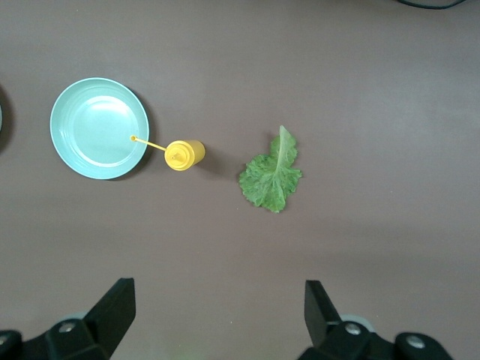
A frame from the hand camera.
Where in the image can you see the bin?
not in view
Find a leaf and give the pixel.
x=271, y=175
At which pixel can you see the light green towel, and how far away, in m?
not visible
